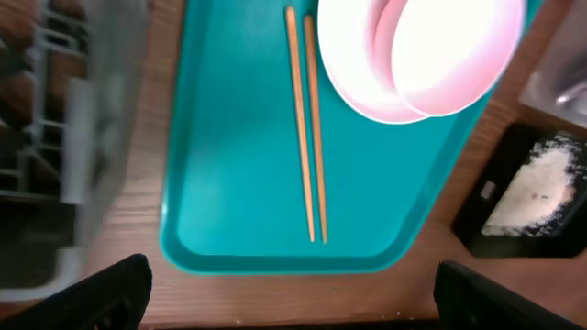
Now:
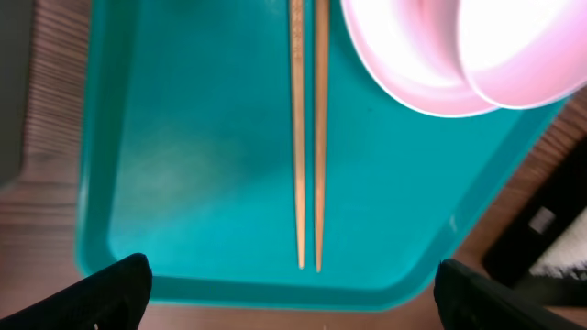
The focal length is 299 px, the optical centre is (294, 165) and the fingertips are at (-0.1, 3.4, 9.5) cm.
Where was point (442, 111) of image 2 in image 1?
[395, 120]
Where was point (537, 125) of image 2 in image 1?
[469, 121]
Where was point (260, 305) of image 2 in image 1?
[284, 271]
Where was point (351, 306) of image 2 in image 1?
[352, 270]
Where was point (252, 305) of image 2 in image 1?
[278, 272]
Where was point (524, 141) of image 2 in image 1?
[462, 133]
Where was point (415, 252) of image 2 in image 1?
[396, 225]
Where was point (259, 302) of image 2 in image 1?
[283, 269]
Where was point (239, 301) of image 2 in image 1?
[268, 269]
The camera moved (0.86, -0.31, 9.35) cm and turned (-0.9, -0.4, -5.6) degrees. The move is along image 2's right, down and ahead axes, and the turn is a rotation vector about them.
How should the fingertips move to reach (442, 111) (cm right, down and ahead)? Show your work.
Same point in image 1: (395, 120)
Lens distortion: small
With the camera's turn undone = (395, 120) rotated by (0.9, 0.4, 5.6) degrees = (402, 125)
Shift in x = 402 - 442 = -40 px
Pixels from centre = 402 - 294 = 108 px
Depth = (focal length * move right - pixels from centre * move ahead) / shift = (299 * 0.86 - 108 * 9.35) / (-40) = (257.14 - 1009.8) / (-40) = -752.66 / (-40) = 18.8 cm
Right of the camera = (x - centre x) * depth / focal length = (442 - 294) * 18.8 / 299 = 9.3 cm
Down from the camera = (y - centre y) * depth / focal length = (111 - 165) * 18.8 / 299 = -3.4 cm
Offset = (right, down, depth) - fingertips = (9.3, -3.4, 18.8) - (-0.1, 3.4, 9.5) = (9.4, -6.8, 9.3) cm
Between the fingers? no
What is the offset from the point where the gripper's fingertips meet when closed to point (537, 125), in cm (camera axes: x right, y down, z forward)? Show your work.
Same point in image 1: (469, 121)
Lens distortion: small
With the camera's turn undone = (469, 121) rotated by (0.9, 0.4, 5.6) degrees = (476, 134)
Shift in x = 476 - 537 = -61 px
Pixels from centre = 476 - 294 = 182 px
Depth = (focal length * move right - pixels from centre * move ahead) / shift = (299 * 0.86 - 182 * 9.35) / (-61) = (257.14 - 1701.7) / (-61) = -1444.56 / (-61) = 23.7 cm
Right of the camera ≈ 19.5 cm
Down from the camera ≈ -3.3 cm
Offset = (right, down, depth) - fingertips = (19.5, -3.3, 23.7) - (-0.1, 3.4, 9.5) = (19.6, -6.7, 14.2) cm
Between the fingers? no
